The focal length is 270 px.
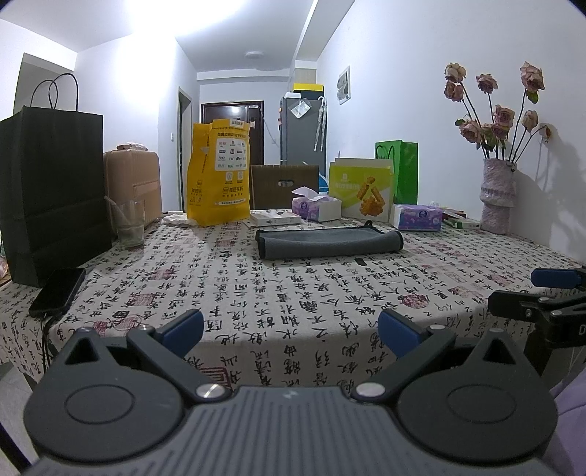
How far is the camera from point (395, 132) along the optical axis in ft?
5.116

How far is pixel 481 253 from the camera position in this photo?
521mm

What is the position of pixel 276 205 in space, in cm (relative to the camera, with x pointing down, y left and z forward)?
(-22.7, 8.5, 157.7)

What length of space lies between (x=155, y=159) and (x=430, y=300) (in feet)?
2.838

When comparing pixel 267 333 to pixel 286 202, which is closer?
pixel 267 333

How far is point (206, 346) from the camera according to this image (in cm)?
26.0

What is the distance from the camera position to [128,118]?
250.3 centimetres

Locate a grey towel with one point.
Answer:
(329,241)

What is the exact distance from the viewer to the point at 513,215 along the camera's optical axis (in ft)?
2.251

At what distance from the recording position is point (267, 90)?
178.76 inches

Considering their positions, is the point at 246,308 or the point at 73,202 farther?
the point at 73,202

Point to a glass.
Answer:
(128,223)

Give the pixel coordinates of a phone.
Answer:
(56,290)

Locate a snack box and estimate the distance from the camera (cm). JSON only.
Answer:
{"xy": [361, 192], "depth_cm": 83.9}

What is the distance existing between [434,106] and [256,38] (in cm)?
305.3

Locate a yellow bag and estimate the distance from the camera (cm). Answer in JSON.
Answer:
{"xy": [219, 175], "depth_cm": 73.3}

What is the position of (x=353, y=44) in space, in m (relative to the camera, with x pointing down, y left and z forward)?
(-1.854, -0.574, 1.999)

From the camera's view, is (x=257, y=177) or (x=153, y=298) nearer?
(x=153, y=298)

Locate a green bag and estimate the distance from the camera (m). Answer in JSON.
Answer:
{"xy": [399, 171], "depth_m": 0.832}

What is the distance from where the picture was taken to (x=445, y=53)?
0.901 m

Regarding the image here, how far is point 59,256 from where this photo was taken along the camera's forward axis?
14.87 inches

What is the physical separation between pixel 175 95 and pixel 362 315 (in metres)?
3.866

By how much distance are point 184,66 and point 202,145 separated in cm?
376.3
